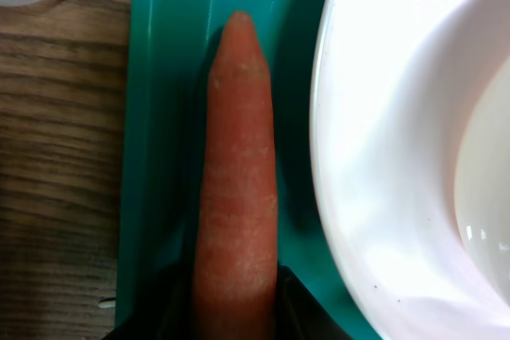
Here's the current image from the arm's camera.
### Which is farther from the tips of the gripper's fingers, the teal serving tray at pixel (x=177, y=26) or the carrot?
the teal serving tray

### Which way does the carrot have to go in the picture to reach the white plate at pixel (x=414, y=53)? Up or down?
up

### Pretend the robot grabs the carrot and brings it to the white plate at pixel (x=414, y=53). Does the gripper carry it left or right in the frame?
right

